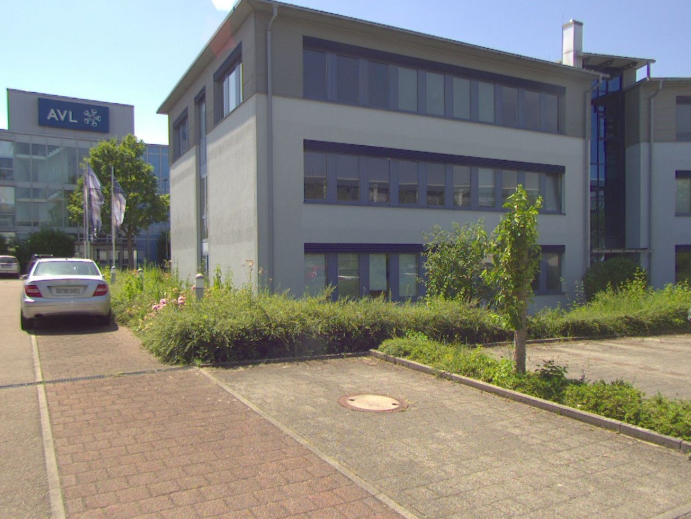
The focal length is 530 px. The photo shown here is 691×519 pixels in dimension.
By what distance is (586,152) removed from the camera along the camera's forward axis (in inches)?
922

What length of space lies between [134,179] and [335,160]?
81.0 ft

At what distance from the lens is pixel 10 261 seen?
3289cm

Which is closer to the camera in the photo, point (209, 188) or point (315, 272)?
point (315, 272)

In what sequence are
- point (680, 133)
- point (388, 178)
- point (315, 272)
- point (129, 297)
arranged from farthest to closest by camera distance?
point (680, 133)
point (388, 178)
point (315, 272)
point (129, 297)

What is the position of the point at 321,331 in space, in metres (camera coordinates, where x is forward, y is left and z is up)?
(8.24, 0.39, -1.08)

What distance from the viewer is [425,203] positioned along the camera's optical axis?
1935cm

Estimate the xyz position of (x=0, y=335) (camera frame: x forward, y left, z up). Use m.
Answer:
(9.38, 6.52, -1.37)

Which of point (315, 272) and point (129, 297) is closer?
point (129, 297)

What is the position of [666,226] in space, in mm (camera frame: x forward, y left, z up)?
(24611, -14129, 1387)

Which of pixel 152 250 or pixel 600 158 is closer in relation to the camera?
pixel 600 158

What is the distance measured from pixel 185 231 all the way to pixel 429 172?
1190cm

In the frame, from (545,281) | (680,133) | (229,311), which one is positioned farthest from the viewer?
(680,133)

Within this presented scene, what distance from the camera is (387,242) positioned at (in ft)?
60.1

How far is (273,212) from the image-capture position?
52.8ft

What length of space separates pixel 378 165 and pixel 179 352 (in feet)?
41.1

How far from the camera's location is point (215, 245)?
65.6ft

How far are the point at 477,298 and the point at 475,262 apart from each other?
2.75 feet

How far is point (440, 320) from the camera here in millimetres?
9518

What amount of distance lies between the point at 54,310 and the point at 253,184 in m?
7.65

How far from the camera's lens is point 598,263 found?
2166cm

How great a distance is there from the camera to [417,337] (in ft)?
27.3

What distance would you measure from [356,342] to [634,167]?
21.7m
